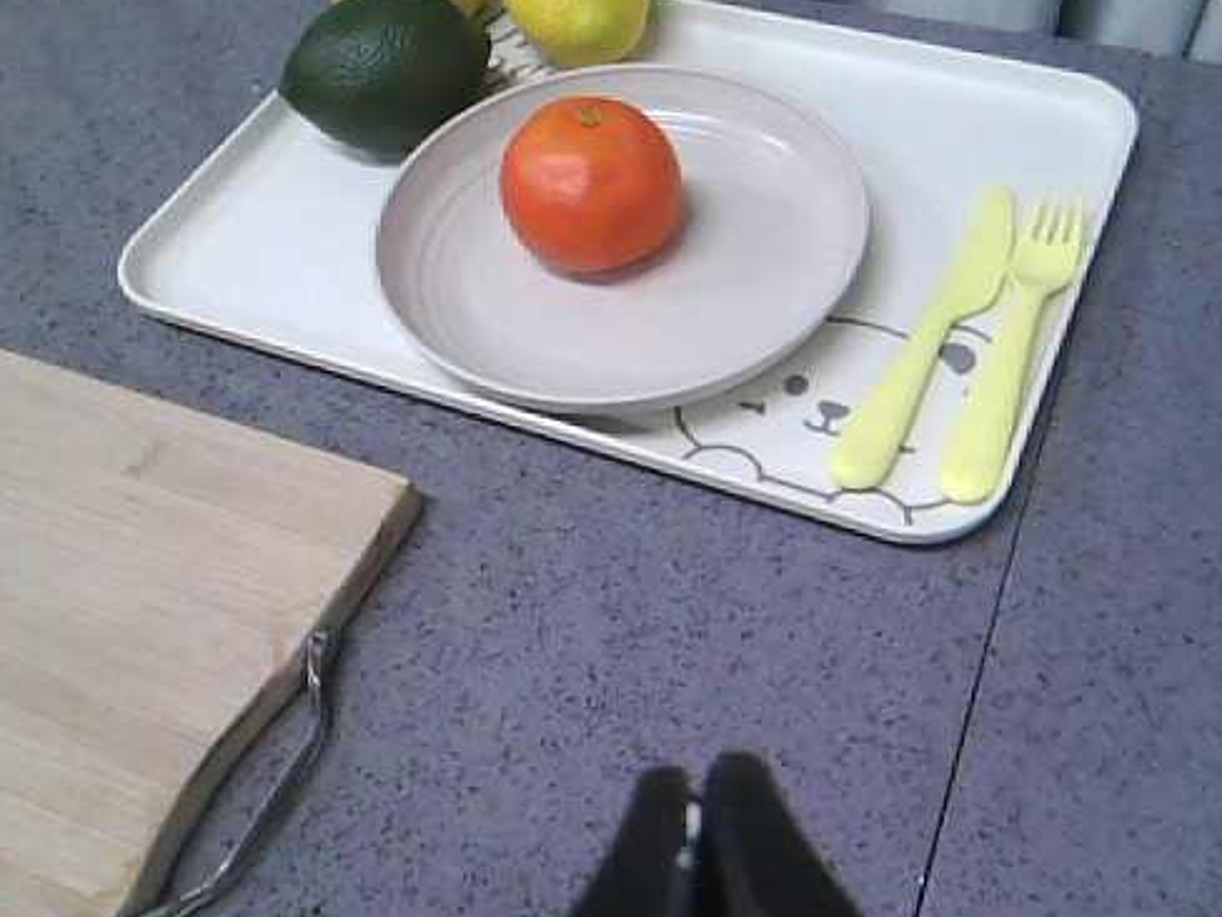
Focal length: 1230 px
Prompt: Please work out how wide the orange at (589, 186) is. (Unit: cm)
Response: 6.9 cm

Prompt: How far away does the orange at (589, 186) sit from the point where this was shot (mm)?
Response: 464 mm

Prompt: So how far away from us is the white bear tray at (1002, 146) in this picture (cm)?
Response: 53.9 cm

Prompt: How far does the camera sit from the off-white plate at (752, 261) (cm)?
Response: 50.8 cm

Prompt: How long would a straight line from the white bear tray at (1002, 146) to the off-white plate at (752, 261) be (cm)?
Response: 12.8 cm

